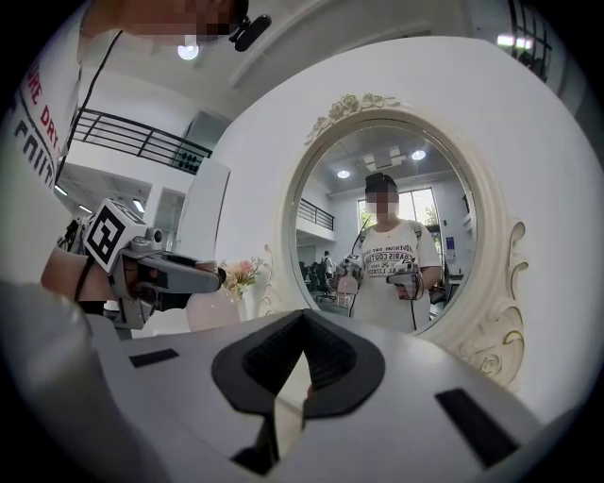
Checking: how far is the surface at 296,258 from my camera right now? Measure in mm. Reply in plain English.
Depth: 421 millimetres.
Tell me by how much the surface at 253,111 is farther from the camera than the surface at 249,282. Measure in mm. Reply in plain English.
The surface at 253,111 is 738 millimetres farther back.
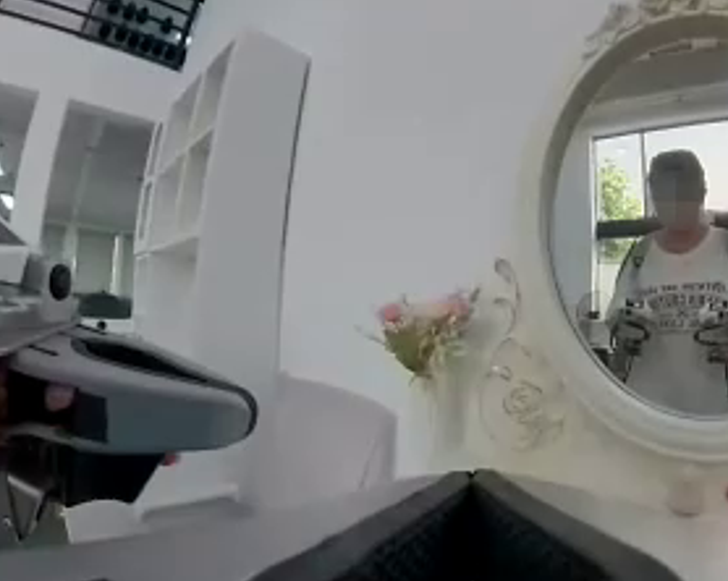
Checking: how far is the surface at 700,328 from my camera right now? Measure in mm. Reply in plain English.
Depth: 401 millimetres.
